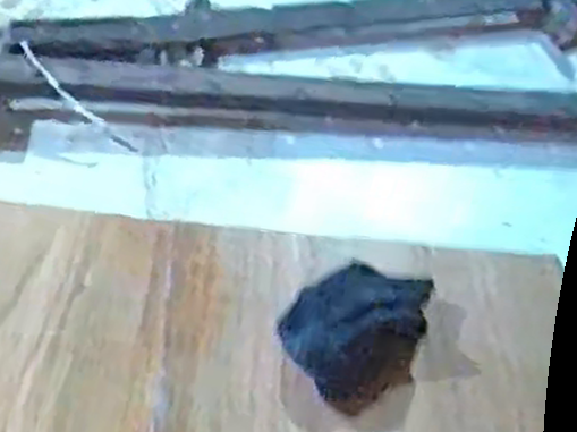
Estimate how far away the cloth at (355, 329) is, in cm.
59.4
